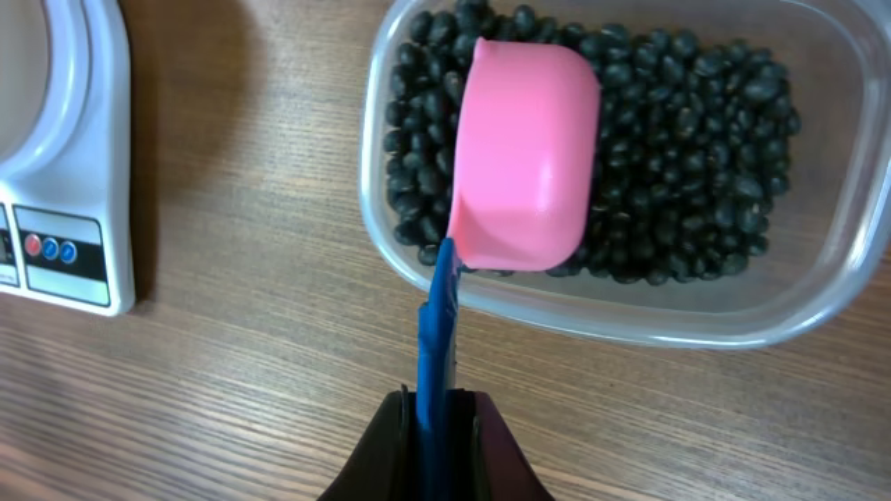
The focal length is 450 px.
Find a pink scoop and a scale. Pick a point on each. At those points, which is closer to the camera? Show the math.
Pink scoop: at (531, 106), depth ~ 12.7 cm
Scale: at (66, 256), depth ~ 26.9 cm
Depths: 12.7 < 26.9
Closer: pink scoop
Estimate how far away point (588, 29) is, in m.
0.20
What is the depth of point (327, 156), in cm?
24.0
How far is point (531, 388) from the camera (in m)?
0.23
